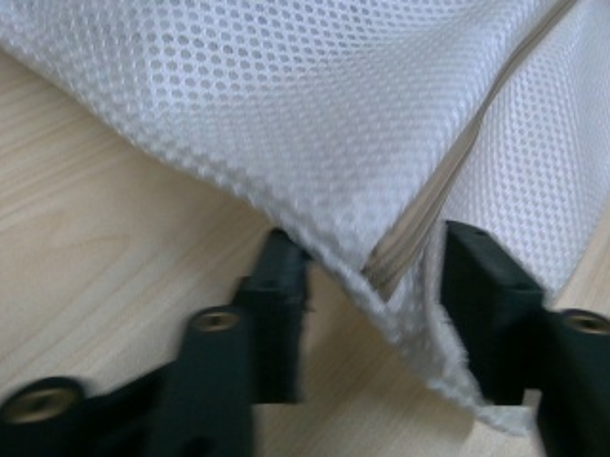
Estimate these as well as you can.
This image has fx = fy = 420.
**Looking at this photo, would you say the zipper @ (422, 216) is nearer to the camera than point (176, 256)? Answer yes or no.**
yes

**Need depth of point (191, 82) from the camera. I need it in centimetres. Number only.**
12.6

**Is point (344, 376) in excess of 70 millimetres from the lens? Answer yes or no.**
yes

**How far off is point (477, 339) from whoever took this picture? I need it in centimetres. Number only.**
7.5

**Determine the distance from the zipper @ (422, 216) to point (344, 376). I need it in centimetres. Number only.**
5.5

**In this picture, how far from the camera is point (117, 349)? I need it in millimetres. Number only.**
124

